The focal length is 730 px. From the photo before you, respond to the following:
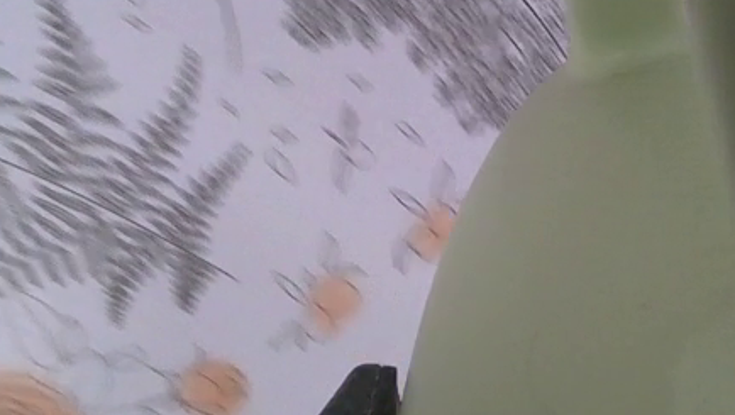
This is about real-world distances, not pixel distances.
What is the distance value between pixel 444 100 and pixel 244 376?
9.8 cm

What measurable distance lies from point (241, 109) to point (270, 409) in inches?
3.50

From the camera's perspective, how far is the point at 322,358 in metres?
0.218

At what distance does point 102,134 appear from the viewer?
19.5 centimetres

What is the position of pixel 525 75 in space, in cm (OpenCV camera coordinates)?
(4.4, -3.6, 19.5)

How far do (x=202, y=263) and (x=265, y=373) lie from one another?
0.124 feet

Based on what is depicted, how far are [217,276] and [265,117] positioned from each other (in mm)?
47

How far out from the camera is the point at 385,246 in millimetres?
209

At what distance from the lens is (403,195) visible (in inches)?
8.04

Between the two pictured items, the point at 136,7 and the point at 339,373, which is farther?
the point at 339,373

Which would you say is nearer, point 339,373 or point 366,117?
point 366,117

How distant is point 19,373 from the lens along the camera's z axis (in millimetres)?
214

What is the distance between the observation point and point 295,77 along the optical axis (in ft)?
0.633

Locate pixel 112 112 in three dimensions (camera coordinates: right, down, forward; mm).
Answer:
(-65, -25, 193)

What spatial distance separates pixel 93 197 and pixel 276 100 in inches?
2.15

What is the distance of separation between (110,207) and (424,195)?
0.275 ft

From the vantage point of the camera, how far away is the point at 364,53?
0.629 ft

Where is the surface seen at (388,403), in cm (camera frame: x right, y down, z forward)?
(0.3, 2.1, 8.0)

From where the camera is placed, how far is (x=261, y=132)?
19.7 cm

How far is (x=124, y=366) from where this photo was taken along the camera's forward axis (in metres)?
0.215
